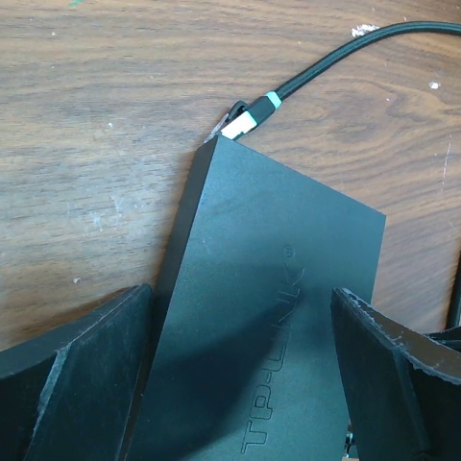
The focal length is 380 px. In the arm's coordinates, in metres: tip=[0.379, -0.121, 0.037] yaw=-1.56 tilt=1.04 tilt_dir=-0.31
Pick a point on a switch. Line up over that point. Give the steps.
Switch: at (265, 289)
Going straight down, the gripper lands at: (240, 295)
Offset right in the picture ≈ 0.010 m
Offset up in the picture ≈ 0.003 m
Picture right, in the arm's axes = (cos(yaw), sin(yaw)) = (cos(-1.56), sin(-1.56)) = (0.011, -1.000)
Picture up, in the arm's axes = (-sin(yaw), cos(yaw)) = (1.000, 0.011)
Move = offset right * picture right + offset up * picture up = 0.010 * (0.011, -1.000) + 0.003 * (1.000, 0.011) = (0.003, -0.010) m
Target = tip + move = (0.379, -0.121) + (0.003, -0.010) = (0.382, -0.131) m
Distance to move = sqrt(0.003^2 + (-0.010)^2) = 0.010 m
Lined up before the move (within 0.02 m)? 0.010 < 0.02, so yes
